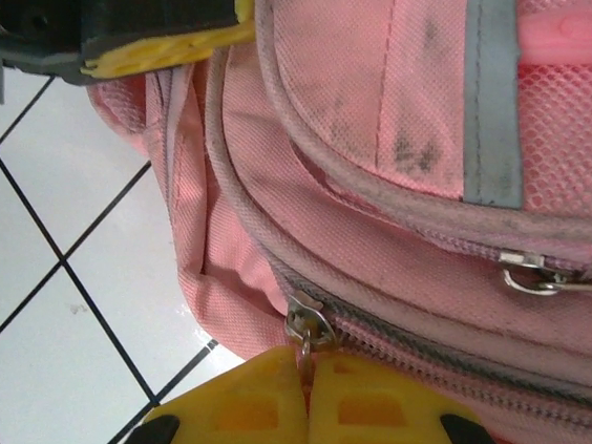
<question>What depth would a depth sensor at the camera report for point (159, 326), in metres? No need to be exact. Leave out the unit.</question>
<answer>0.22</answer>
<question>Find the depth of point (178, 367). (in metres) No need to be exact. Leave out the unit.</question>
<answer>0.21</answer>
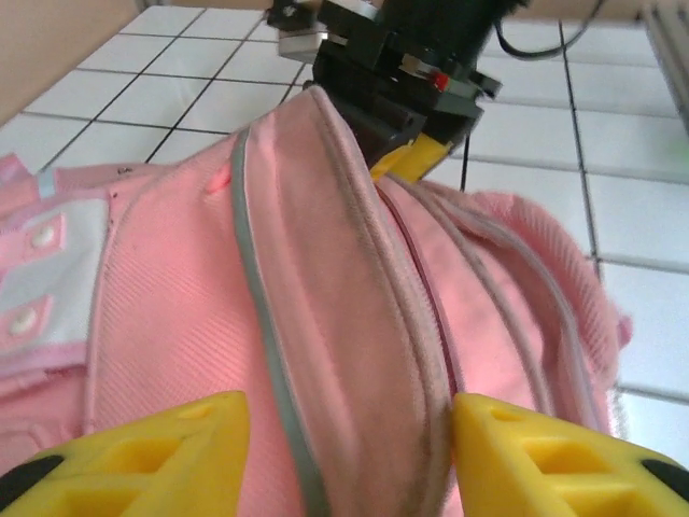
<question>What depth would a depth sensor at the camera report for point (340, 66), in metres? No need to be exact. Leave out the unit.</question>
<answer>0.21</answer>
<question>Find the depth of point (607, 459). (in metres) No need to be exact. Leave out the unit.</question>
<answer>0.07</answer>
